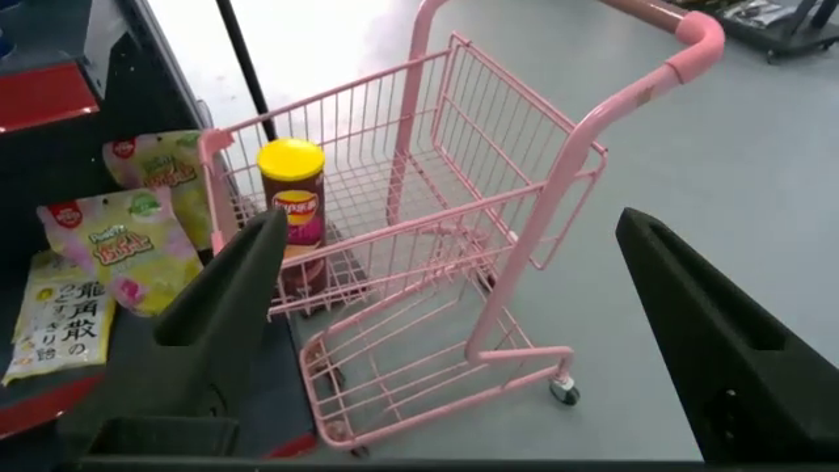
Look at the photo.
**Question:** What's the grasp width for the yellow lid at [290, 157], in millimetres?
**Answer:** 73 mm

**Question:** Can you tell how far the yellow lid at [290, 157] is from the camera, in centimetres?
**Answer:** Depth: 46.7 cm.

